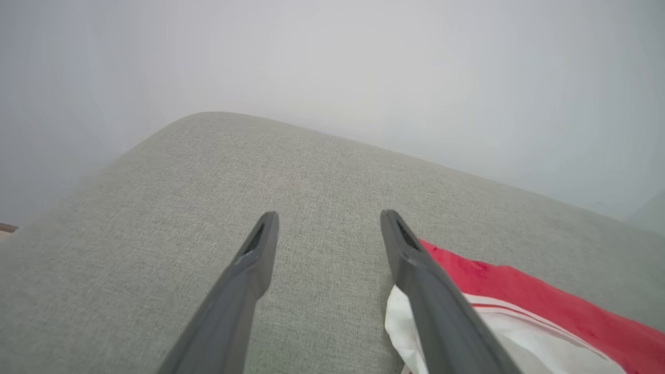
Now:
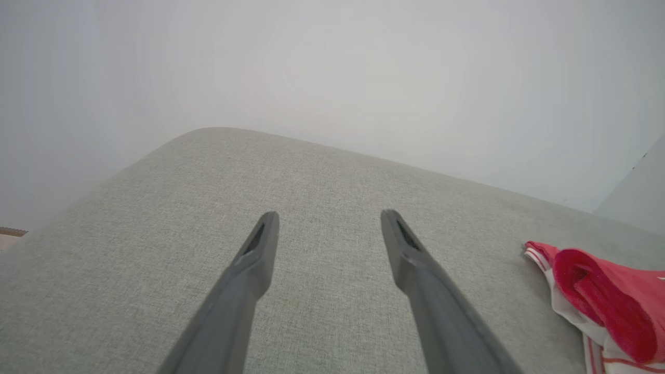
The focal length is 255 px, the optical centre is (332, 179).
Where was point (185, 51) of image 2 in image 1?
[180, 20]
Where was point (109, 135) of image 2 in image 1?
[103, 113]
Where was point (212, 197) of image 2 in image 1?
[200, 214]
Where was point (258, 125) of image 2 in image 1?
[264, 108]
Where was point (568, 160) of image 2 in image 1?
[609, 162]
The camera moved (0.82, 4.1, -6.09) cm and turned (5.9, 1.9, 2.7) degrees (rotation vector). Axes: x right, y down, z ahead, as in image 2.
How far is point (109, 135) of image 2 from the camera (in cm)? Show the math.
In image 1: (103, 113)
Lens distortion: too large to triangulate
Estimated depth ~ 61.8 cm
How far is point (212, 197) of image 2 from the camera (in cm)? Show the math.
In image 1: (200, 214)
Lens distortion: small
Corrected for the turn = (200, 214) rotated by (-5.9, -1.9, -2.7) degrees = (189, 249)
Parallax in y = 249 - 197 = 52 px
Pixels from centre = 249 - 179 = 70 px
Depth = (focal length * move down - pixels from centre * move ahead) / parallax = (255 * 4.1 - 70 * (-6.09)) / 52 = (1045.5 - (-426.3)) / 52 = 1471.8 / 52 = 28.3 cm
